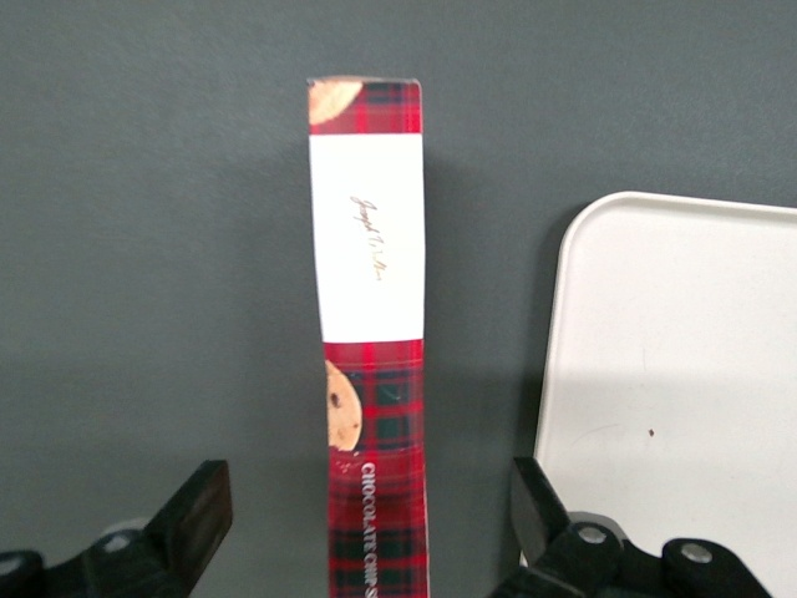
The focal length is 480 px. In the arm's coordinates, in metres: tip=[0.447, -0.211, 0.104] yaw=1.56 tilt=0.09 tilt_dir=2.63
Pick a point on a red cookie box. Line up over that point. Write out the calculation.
Red cookie box: pixel (371, 338)
Where the gripper would land: (366, 451)
Gap right in the picture ≈ 0.003 m
Gap up in the picture ≈ 0.040 m
Picture right, in the arm's axes = (cos(yaw), sin(yaw)) = (cos(1.56), sin(1.56)) = (0.011, 1.000)
Picture up, in the arm's axes = (-sin(yaw), cos(yaw)) = (-1.000, 0.011)
Move = gap right × picture right + gap up × picture up = 0.003 × (0.011, 1.000) + 0.040 × (-1.000, 0.011) = (-0.040, 0.003) m
Goal = tip + move = (0.447, -0.211) + (-0.040, 0.003) = (0.407, -0.208) m
Distance to move = √((-0.040)² + 0.003²) = 0.040 m
Lined up before moving (within 0.02 m)? 0.040 ≥ 0.02, so no
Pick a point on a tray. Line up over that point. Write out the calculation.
Tray: pixel (679, 399)
Where the gripper would land: (366, 451)
Gap right in the picture ≈ 0.172 m
Gap up in the picture ≈ -0.011 m (measured parallel to the ground, though from here the point appears above the landing spot)
Picture right, in the arm's axes = (cos(yaw), sin(yaw)) = (cos(1.56), sin(1.56)) = (0.011, 1.000)
Picture up, in the arm's axes = (-sin(yaw), cos(yaw)) = (-1.000, 0.011)
Move = gap right × picture right + gap up × picture up = 0.172 × (0.011, 1.000) + (-0.011) × (-1.000, 0.011) = (0.013, 0.172) m
Goal = tip + move = (0.447, -0.211) + (0.013, 0.172) = (0.460, -0.039) m
Distance to move = √(0.013² + 0.172²) = 0.172 m
Lined up before moving (within 0.02 m)? 0.172 ≥ 0.02, so no
